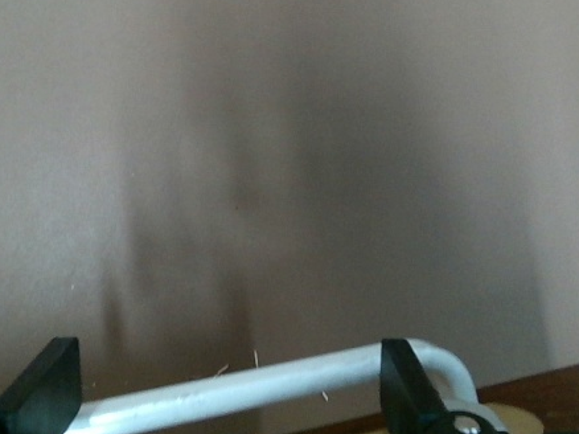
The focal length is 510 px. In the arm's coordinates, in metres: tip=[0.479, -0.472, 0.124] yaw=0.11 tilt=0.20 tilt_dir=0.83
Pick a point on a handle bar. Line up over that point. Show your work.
Handle bar: at (259, 390)
Going straight down, the gripper lands at: (211, 276)
Offset right in the picture ≈ 0.008 m
Offset up in the picture ≈ -0.011 m
Picture right, in the arm's axes = (cos(yaw), sin(yaw)) = (cos(0.11), sin(0.11)) = (0.994, 0.110)
Picture up, in the arm's axes = (-sin(yaw), cos(yaw)) = (-0.110, 0.994)
Move = offset right × picture right + offset up × picture up = 0.008 × (0.994, 0.110) + (-0.011) × (-0.110, 0.994) = (0.009, -0.010) m
Target = tip + move = (0.479, -0.472) + (0.009, -0.010) = (0.488, -0.482) m
Length of the move = √(0.009² + (-0.010)²) = 0.013 m
Lined up before the move (within 0.02 m)? 0.013 < 0.02, so yes
